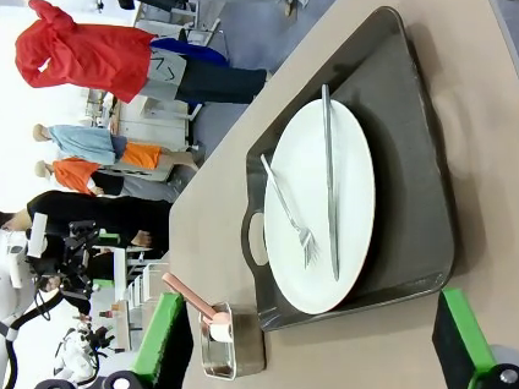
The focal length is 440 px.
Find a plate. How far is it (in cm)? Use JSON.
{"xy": [321, 209], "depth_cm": 52.6}
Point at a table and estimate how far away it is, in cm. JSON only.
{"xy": [504, 104], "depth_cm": 33.3}
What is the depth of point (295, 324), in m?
0.541
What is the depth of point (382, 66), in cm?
46.1
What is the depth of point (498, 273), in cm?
32.3
